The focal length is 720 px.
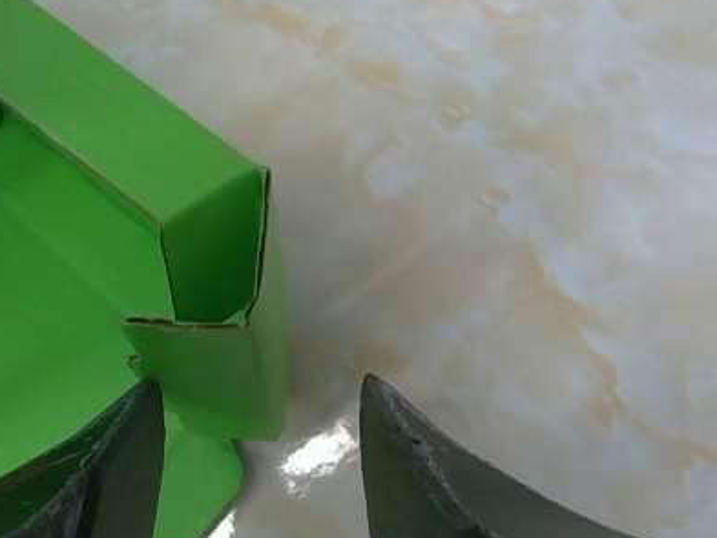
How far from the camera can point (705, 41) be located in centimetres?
22.0

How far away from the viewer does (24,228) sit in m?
0.21

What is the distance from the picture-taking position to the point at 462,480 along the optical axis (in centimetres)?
9.4

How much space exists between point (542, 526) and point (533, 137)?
5.97 inches

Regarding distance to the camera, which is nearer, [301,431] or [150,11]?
[301,431]

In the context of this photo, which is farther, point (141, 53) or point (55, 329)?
point (141, 53)

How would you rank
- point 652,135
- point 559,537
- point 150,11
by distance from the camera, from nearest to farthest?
point 559,537, point 652,135, point 150,11

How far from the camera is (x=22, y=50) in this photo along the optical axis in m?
0.13

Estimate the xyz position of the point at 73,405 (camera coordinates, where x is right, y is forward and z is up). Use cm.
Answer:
(-8.0, 19.3, -3.9)

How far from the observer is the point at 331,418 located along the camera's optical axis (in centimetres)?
19.0

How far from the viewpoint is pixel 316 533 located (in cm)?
18.1

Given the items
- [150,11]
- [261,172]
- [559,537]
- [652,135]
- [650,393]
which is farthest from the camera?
[150,11]

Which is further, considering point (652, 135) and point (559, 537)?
point (652, 135)

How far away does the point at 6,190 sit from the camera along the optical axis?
215mm

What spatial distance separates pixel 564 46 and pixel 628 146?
0.04 meters

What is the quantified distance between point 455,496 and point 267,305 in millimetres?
56

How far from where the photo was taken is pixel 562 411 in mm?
189

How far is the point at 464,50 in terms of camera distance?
223 mm

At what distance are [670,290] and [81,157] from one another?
0.506ft

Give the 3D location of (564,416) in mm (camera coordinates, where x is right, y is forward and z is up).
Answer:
(52, 188, -38)

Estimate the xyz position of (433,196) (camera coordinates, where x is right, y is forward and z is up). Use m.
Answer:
(0.021, 0.209, 0.021)
